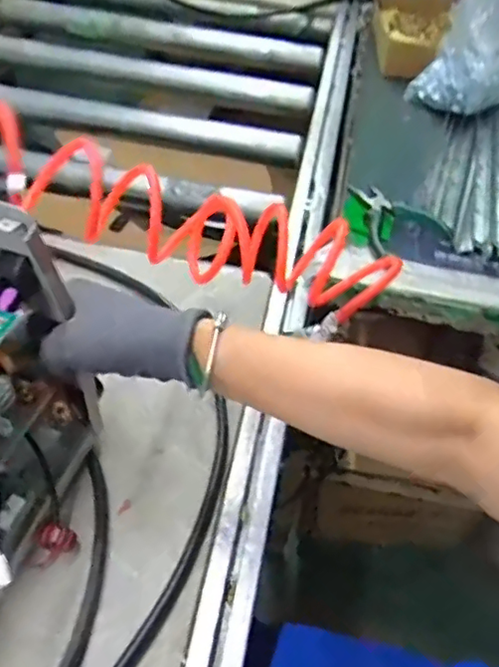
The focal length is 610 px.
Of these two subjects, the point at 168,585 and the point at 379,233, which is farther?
the point at 379,233

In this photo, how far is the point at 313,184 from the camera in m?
0.819

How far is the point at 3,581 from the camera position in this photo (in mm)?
275

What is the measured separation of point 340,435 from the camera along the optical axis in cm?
39.5

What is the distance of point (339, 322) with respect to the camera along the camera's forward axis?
0.528 m

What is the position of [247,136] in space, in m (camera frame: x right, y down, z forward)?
(-0.003, -0.291, 0.924)

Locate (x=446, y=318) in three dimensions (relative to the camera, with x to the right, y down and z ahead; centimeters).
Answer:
(21.8, -1.7, 67.0)

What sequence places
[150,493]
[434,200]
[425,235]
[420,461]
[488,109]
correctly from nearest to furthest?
[420,461] → [150,493] → [425,235] → [434,200] → [488,109]

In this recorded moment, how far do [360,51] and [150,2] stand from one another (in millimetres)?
428

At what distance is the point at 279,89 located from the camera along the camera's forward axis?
1007mm

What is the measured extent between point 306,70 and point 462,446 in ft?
3.014

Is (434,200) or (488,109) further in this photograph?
(488,109)

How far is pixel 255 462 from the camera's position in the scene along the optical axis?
53.9cm

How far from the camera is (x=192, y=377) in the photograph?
0.406 m

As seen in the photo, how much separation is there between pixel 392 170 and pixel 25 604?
2.282 feet

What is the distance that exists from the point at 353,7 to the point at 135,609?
3.799 ft

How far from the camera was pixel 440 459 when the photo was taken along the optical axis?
1.207ft

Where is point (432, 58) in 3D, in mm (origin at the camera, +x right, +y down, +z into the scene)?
(273, -408, 917)

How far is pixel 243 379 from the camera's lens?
0.396 metres

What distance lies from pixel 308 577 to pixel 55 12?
1.132 meters

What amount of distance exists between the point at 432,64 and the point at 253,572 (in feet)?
2.573

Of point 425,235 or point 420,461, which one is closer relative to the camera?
point 420,461

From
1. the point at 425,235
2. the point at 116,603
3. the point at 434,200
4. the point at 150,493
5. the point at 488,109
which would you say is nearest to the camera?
the point at 116,603
